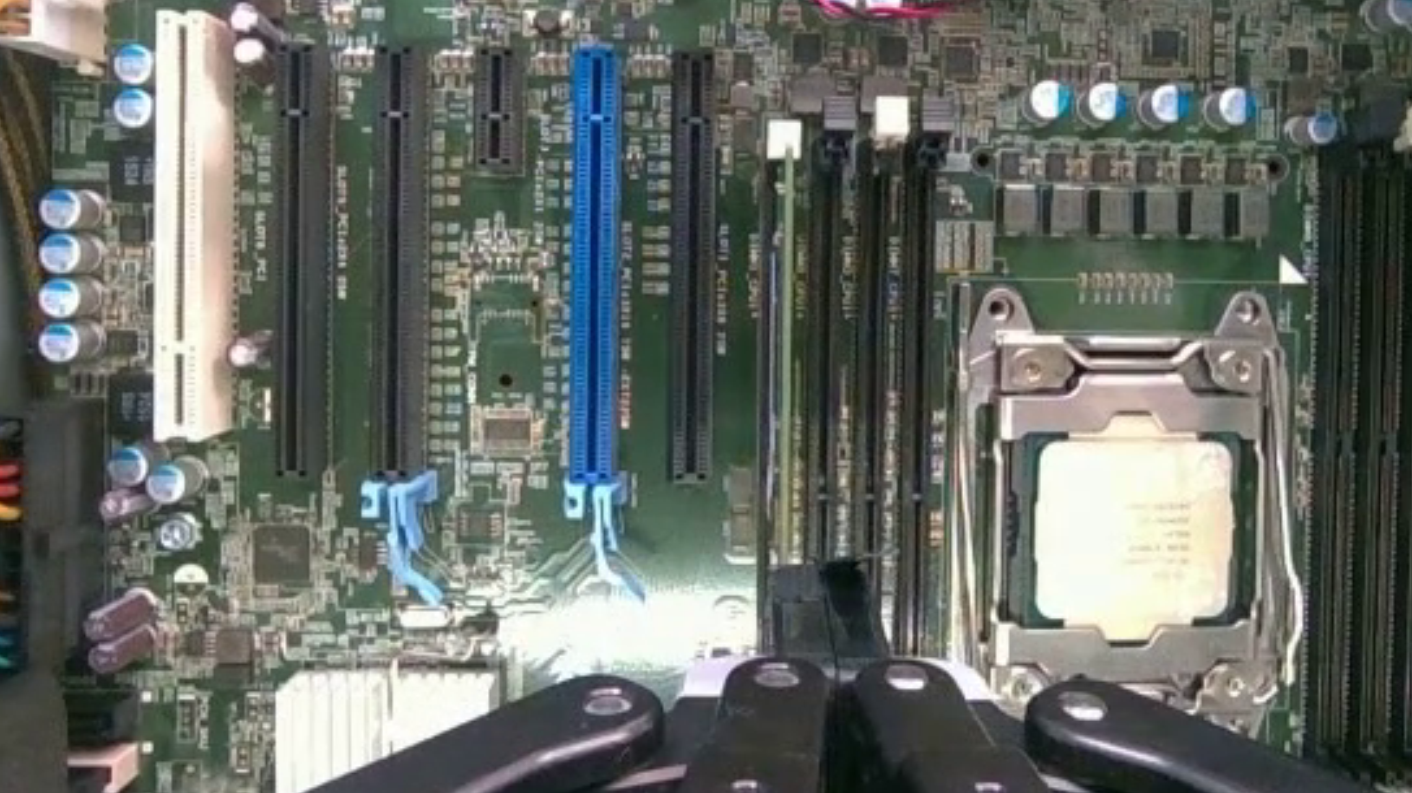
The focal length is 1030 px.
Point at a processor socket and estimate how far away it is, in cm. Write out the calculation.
Position in the image: (1132, 523)
Endpoints: (955, 505), (1288, 513)
Size in the image = sqrt((1288 - 955)^2 + (513 - 505)^2) = 333 px
True size: about 7.6 cm
Distance = focal length * true size / size in the image = 1030 * 7.6 / 333 = 23.5 cm
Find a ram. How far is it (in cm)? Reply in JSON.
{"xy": [778, 339], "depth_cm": 21.9}
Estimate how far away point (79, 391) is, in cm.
21.4
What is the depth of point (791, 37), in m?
0.222
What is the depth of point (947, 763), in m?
0.089
